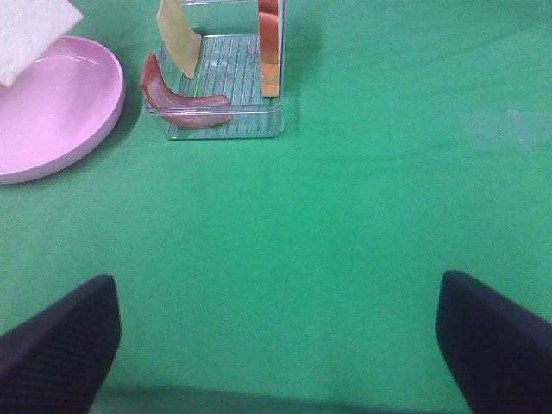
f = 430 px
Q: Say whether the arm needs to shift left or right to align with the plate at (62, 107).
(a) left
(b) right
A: a
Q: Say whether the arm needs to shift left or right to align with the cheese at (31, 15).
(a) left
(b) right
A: a
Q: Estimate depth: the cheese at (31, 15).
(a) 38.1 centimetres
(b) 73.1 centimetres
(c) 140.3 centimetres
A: a
